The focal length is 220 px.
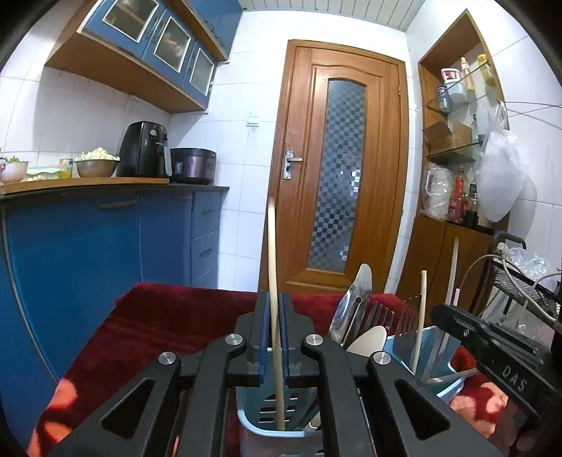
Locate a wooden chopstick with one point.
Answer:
[270,267]

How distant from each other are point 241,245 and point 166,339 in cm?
118.0

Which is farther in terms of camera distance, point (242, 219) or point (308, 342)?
point (242, 219)

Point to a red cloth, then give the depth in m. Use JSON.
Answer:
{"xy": [168, 316], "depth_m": 0.288}

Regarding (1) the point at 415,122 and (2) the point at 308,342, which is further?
(1) the point at 415,122

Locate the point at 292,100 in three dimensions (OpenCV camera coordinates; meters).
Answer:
(0.102, -0.893, 1.168)

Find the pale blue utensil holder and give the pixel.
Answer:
(262, 404)

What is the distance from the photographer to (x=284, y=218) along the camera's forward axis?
4.387 ft

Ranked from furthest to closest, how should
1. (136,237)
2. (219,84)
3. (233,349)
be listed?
(219,84) → (136,237) → (233,349)

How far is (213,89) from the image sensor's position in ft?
3.92

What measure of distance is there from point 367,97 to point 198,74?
1.08m

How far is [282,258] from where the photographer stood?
1.39 m

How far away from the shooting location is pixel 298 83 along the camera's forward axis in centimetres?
113.7

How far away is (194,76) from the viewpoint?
3.075 feet

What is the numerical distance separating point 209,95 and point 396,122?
1.26m

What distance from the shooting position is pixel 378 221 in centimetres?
126.2

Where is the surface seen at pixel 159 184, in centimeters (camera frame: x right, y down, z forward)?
(-40.4, -19.6, 65.6)

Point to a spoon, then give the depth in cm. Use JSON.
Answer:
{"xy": [353, 302], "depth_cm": 12.9}

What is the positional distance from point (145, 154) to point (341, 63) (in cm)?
133.5

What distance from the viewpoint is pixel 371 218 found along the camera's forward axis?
1.27m

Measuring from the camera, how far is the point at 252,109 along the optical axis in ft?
3.98
